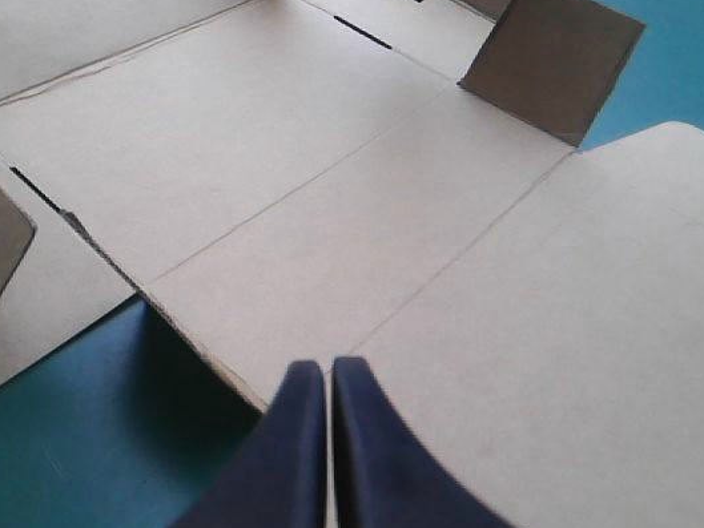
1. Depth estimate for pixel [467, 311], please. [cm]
35.1 centimeters
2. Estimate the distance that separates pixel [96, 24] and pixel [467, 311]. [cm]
34.8 centimeters
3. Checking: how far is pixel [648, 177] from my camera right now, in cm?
44.2 centimeters
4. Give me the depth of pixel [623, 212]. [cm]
41.6 centimeters
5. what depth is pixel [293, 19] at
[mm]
521 millimeters
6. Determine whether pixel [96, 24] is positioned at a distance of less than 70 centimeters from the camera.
Yes
